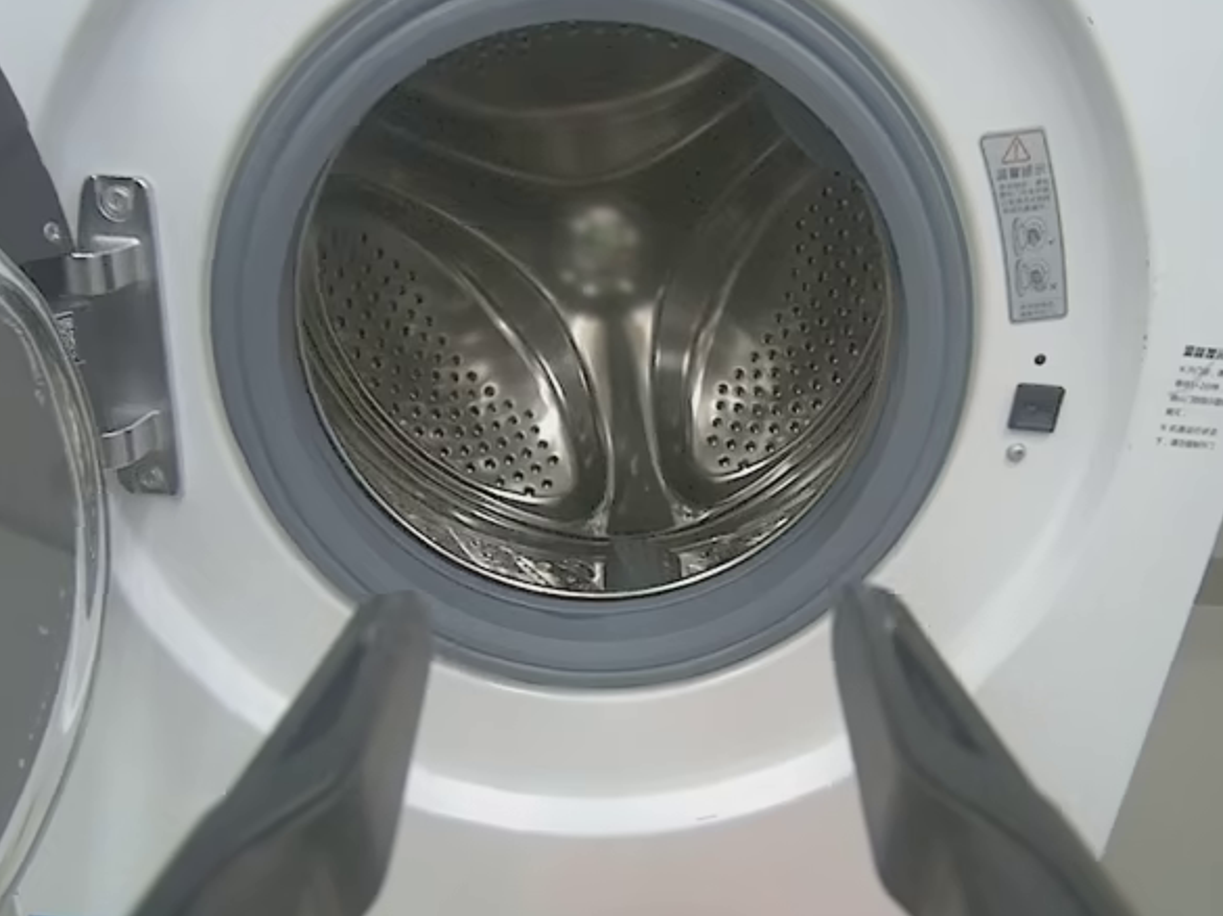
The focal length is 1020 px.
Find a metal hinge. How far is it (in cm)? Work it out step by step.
Location: (111, 302)
Opposite edges: (93, 177), (125, 483)
Size in the image = √((125 - 93)² + (483 - 177)²) = 308 px
True size ≈ 12.6 cm
Distance = focal length × true size / size in the image = 1020 × 12.6 / 308 = 41.7 cm
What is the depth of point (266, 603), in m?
0.483
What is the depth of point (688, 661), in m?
0.498
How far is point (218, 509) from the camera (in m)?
0.465
